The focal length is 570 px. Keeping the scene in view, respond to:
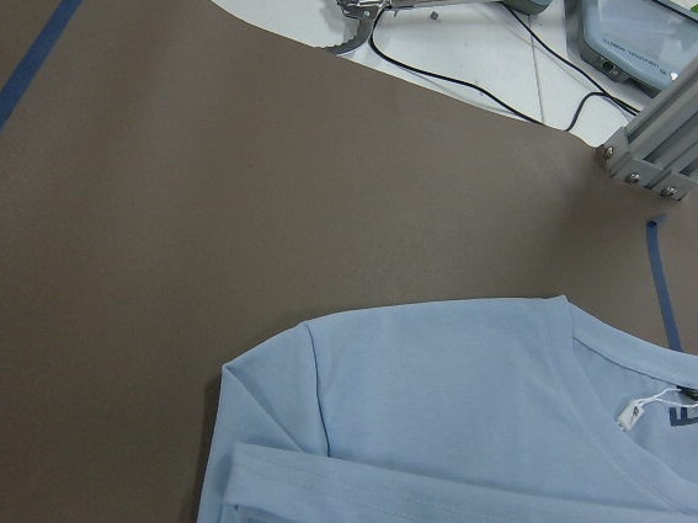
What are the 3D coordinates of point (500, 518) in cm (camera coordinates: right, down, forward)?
(6.8, 11.5, 25.4)

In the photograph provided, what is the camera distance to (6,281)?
0.787 feet

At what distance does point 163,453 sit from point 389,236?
0.160m

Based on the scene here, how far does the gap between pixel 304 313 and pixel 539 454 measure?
0.440 feet

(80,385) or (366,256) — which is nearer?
(80,385)

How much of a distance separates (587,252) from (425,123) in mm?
135

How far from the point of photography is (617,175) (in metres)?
0.406

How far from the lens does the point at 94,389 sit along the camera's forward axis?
22.9 centimetres

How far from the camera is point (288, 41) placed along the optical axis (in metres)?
0.377

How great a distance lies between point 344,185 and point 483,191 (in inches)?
3.77

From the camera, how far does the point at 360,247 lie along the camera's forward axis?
0.308m

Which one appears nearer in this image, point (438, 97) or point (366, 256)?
point (366, 256)

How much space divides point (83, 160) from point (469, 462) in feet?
0.766

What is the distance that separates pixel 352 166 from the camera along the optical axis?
338mm

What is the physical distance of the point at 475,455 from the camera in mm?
266

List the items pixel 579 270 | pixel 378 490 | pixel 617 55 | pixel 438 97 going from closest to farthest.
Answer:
pixel 378 490 < pixel 579 270 < pixel 438 97 < pixel 617 55

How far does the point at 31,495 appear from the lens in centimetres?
20.4

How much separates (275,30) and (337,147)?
259mm

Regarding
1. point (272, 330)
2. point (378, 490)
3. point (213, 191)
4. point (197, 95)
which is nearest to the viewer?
point (378, 490)

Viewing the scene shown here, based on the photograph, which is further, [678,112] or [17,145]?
[678,112]

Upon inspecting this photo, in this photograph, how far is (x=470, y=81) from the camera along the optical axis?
60.5 cm

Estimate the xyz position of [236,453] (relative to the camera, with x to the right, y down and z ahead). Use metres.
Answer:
(-0.045, 0.077, 0.232)

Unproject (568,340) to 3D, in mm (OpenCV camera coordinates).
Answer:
(124, 45, 321)
